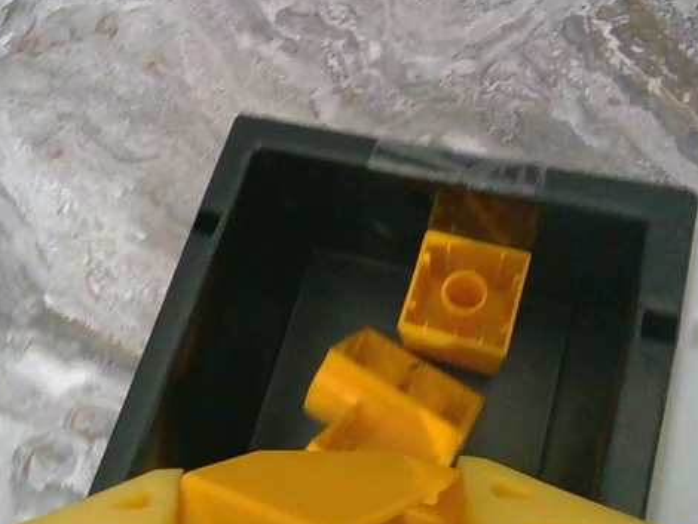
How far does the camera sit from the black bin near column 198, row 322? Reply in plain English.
Estimated at 15.3cm.
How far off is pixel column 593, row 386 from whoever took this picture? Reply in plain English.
About 15.7cm.
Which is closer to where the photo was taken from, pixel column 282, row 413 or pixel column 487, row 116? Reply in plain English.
Pixel column 282, row 413 is closest.
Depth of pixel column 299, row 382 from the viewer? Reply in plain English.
Close to 21.3cm.
